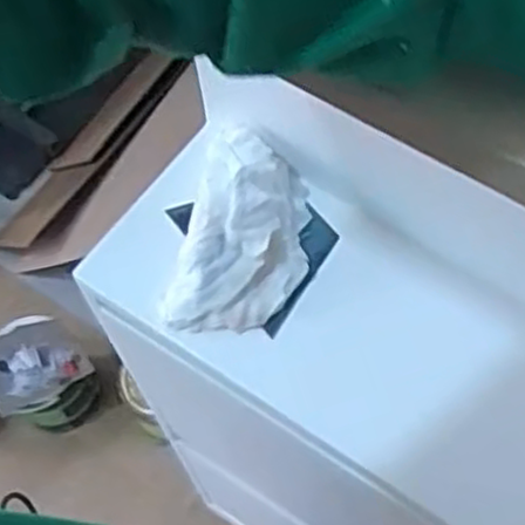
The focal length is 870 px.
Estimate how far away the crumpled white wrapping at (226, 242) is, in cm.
69.1
